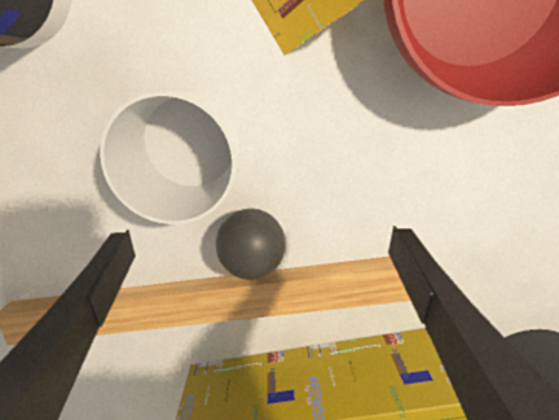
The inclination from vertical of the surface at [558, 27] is 44 deg.
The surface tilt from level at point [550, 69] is 67 deg.
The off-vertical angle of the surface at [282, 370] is 0 deg.
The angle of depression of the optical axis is 67 deg.
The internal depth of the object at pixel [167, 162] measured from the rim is 0.043 m.
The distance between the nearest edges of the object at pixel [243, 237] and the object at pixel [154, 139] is 0.016 m.
